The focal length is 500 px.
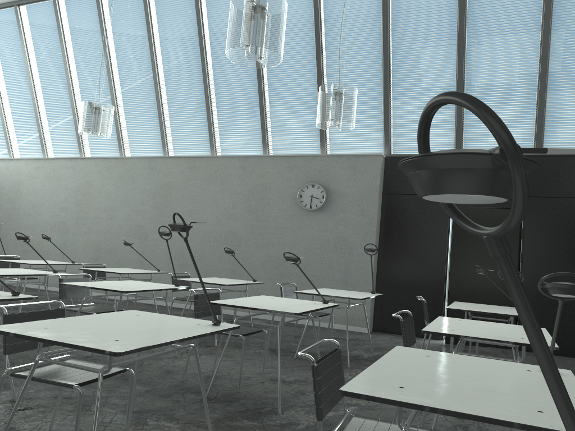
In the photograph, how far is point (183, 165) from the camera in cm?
844

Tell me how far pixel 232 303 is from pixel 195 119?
560 centimetres

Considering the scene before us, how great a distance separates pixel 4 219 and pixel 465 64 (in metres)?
8.97

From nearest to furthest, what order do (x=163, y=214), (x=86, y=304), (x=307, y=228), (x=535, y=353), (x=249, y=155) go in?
1. (x=535, y=353)
2. (x=86, y=304)
3. (x=307, y=228)
4. (x=249, y=155)
5. (x=163, y=214)

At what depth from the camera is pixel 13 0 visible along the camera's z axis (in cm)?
934

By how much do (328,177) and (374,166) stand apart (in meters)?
0.70

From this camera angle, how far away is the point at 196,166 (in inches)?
328

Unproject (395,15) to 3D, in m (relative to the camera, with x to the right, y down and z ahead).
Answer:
(1.48, -2.76, 6.87)

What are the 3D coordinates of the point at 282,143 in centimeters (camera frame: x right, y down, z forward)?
(-8, -115, 791)

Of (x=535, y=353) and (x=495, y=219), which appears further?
(x=495, y=219)

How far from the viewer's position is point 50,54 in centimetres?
936

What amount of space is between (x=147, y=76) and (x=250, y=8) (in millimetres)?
6167

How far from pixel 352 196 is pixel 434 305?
6.17 ft

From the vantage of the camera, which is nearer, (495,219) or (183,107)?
(495,219)

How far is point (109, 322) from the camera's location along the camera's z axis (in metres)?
2.35

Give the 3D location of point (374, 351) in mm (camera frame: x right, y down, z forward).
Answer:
(976, 1532, 5604)

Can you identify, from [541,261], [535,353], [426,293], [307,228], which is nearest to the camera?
[535,353]

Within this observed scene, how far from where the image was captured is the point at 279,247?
756cm

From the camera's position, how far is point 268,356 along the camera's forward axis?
4962 millimetres

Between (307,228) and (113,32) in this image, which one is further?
(113,32)

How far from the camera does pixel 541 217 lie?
252 inches

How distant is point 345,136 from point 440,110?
55.5 inches

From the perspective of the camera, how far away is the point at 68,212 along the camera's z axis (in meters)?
9.33
